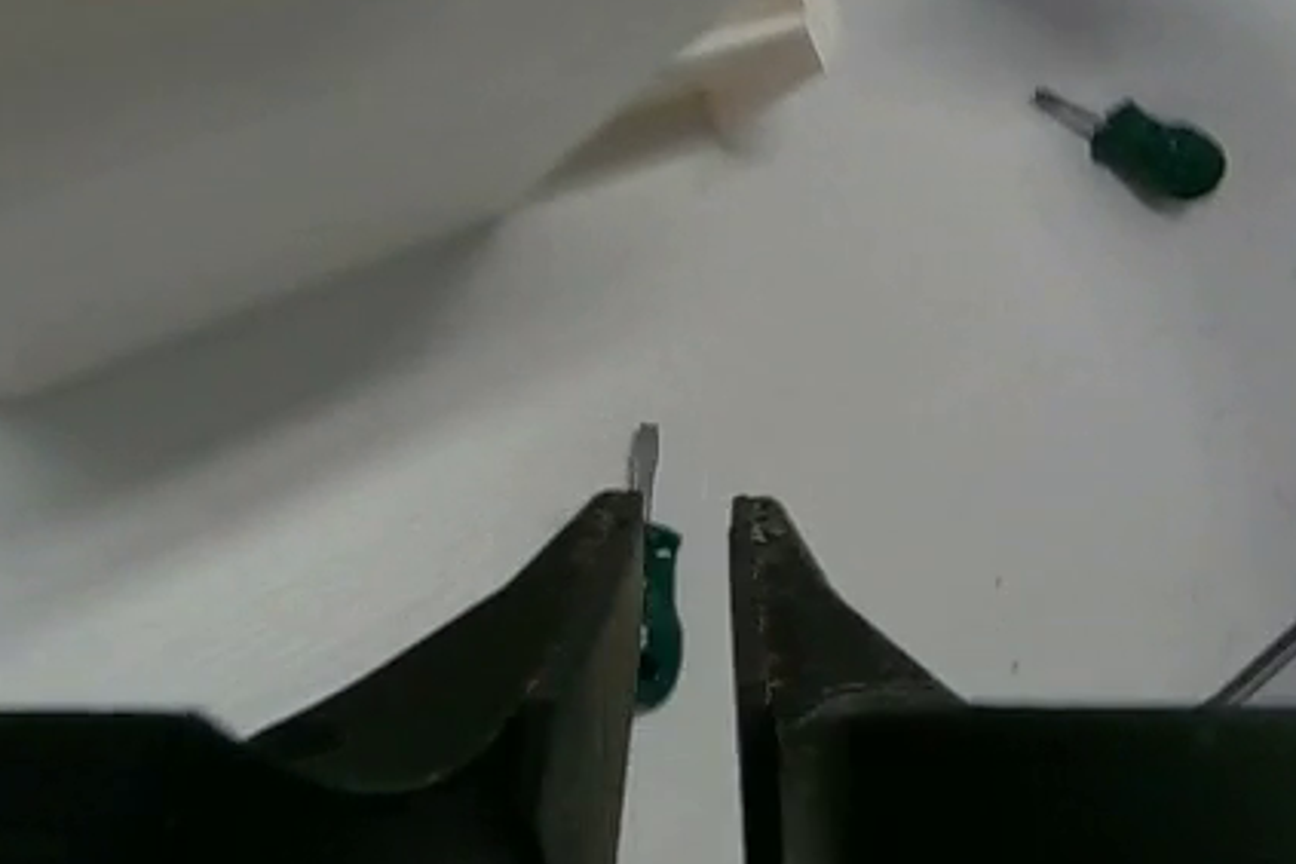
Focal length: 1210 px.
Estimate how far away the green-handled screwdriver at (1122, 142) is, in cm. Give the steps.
Physical size ≈ 8.5 cm
Endpoints: (1044, 112), (1218, 180)
Size in the image = √((1218 − 1044)² + (180 − 112)²) = 187 px
Depth = focal length × physical size ÷ size in the image = 1210 × 8.5 ÷ 187 = 55.0 cm
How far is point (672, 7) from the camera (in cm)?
24.7
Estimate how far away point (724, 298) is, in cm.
45.0
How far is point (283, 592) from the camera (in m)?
0.361
